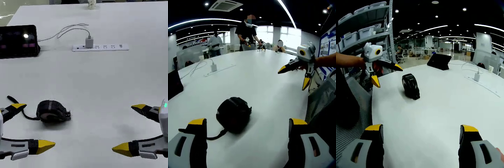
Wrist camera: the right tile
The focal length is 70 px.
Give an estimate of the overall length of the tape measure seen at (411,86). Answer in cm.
Roughly 10.7 cm at its longest.
